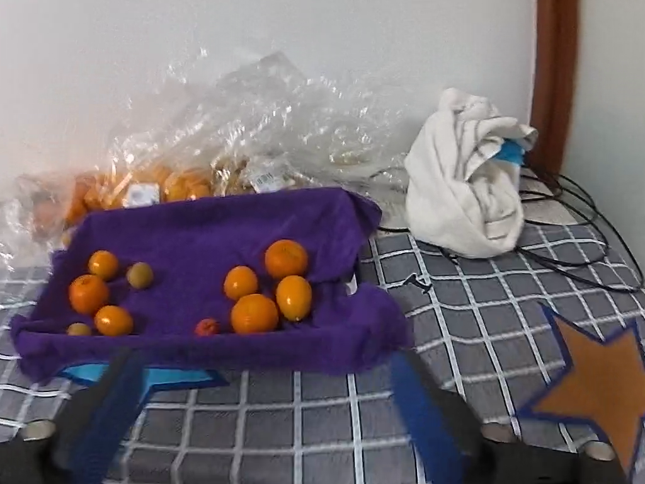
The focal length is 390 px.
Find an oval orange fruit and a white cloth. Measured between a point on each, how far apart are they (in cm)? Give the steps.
Oval orange fruit: at (254, 312), depth ≈ 32.1 cm
White cloth: at (465, 204), depth ≈ 34.0 cm
Gap in the image plane ≈ 22.3 cm
Depth gap = 34.0 - 32.1 = 1.9 cm
Total distance = √(gap in the image plane² + depth gap²) = √(22.3² + 1.9²) = 22.4 cm
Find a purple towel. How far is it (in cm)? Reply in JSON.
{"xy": [191, 244], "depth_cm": 44.9}
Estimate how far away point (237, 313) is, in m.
0.33
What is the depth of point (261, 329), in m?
0.32
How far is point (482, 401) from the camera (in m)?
0.24
